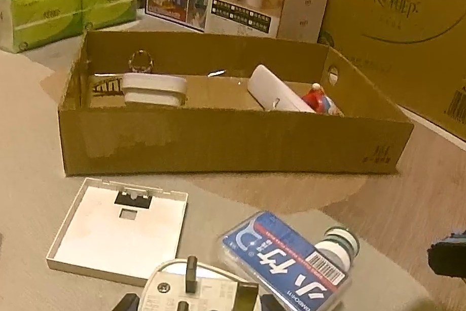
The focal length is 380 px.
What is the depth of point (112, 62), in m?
0.447
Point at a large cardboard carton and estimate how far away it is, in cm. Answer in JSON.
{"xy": [429, 9], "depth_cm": 41.4}
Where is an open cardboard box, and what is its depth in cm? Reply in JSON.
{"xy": [237, 141], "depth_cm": 31.4}
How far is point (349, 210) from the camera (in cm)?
32.5
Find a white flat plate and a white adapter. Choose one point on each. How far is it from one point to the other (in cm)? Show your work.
White flat plate: pixel (120, 236), depth ≈ 27.0 cm
White adapter: pixel (154, 89), depth ≈ 34.0 cm
Offset in the image plane ≈ 13.2 cm
Depth offset = 34.0 - 27.0 = 7.0 cm
Straight-line distance = sqrt(offset in the image plane^2 + depth offset^2) = sqrt(13.2^2 + 7.0^2) = 14.9 cm
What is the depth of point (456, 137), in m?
0.482
